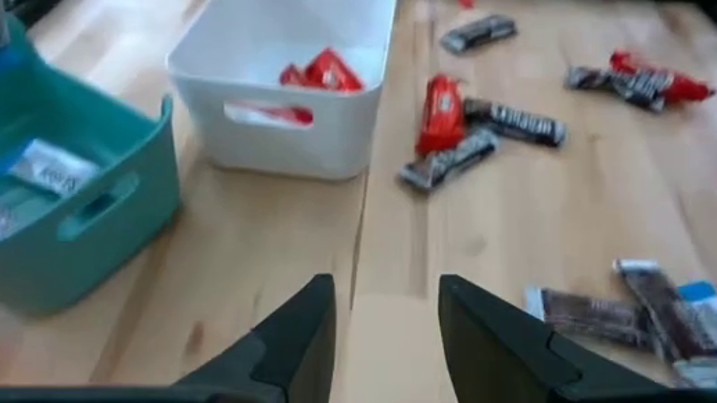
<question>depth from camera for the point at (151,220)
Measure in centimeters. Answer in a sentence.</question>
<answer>From where the picture was taken, the point at (151,220) is about 26.9 centimetres away.</answer>
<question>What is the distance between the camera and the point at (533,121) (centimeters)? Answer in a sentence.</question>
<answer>As far as I can tell, the point at (533,121) is 36.5 centimetres from the camera.</answer>
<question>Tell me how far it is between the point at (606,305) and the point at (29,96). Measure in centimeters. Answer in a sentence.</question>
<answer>Measured point to point, the point at (606,305) and the point at (29,96) are 42.6 centimetres apart.</answer>
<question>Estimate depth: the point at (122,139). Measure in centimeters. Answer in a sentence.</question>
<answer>The picture puts the point at (122,139) at a depth of 30.9 centimetres.</answer>
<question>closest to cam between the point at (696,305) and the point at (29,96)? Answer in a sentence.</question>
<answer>Out of the point at (696,305) and the point at (29,96), closest to the camera is the point at (696,305).</answer>
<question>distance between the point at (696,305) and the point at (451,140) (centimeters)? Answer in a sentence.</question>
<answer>The distance from the point at (696,305) to the point at (451,140) is 18.3 centimetres.</answer>
